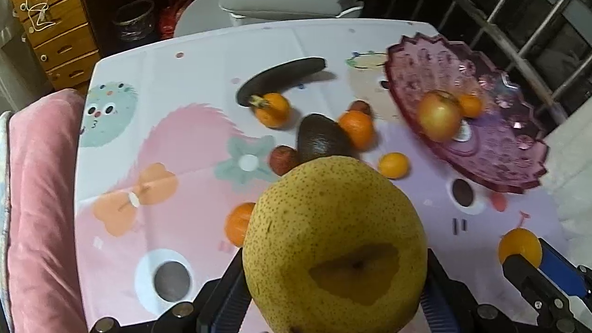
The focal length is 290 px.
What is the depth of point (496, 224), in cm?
34.7
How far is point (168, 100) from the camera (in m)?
0.328
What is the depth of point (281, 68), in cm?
34.8
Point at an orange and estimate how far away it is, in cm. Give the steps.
Location: (357, 125)
Edge pixels: (348, 111), (371, 144)
Size in the image = sqrt((371 - 348)^2 + (144 - 111)^2) = 40 px
Actual size ≈ 4.6 cm
Distance = focal length * actual size / size in the image = 290 * 4.6 / 40 = 33.4 cm
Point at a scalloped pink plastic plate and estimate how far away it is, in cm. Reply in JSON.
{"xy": [498, 149], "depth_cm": 39.0}
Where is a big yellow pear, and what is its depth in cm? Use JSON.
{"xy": [334, 252], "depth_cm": 7.9}
